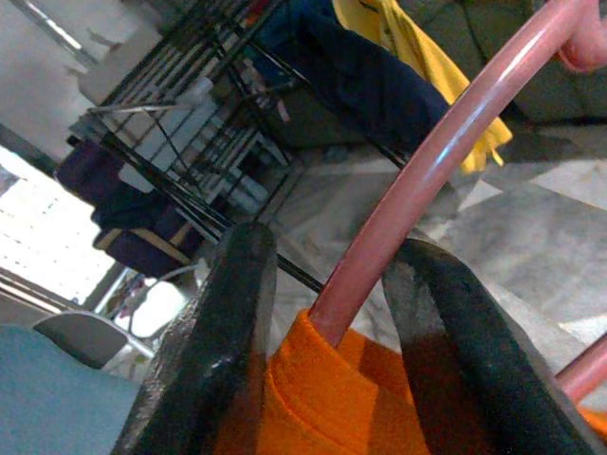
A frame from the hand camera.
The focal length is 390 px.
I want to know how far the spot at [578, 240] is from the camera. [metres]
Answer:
approximately 0.903 metres
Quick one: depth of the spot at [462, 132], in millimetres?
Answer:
approximately 84 millimetres
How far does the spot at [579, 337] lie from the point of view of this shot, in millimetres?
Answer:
approximately 795 millimetres
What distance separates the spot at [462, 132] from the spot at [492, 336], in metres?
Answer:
approximately 0.045 metres
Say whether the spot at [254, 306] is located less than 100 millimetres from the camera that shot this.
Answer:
yes
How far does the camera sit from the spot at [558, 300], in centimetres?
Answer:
approximately 85.5 centimetres
